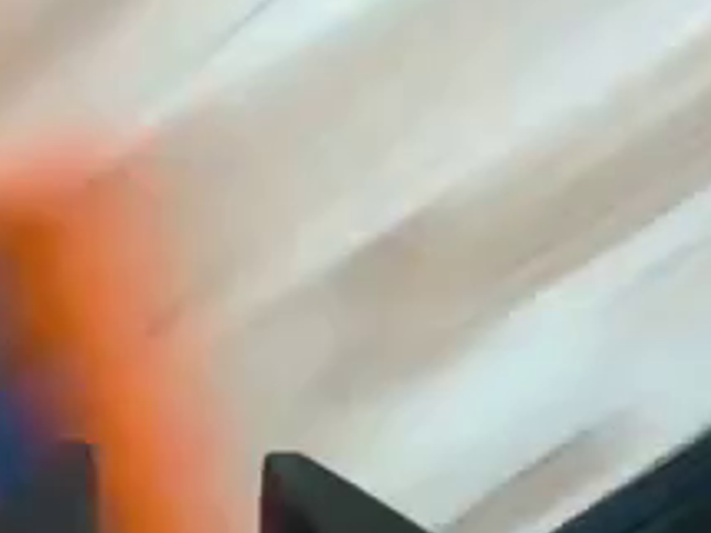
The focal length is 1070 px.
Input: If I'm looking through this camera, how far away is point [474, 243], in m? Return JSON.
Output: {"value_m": 0.224}
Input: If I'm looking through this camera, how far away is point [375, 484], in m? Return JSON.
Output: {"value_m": 0.236}
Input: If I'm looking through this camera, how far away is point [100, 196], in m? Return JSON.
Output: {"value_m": 0.184}
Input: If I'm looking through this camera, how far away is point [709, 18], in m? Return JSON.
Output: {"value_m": 0.230}
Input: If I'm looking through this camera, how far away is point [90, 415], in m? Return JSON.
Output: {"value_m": 0.198}
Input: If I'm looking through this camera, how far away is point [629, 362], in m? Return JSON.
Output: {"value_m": 0.255}
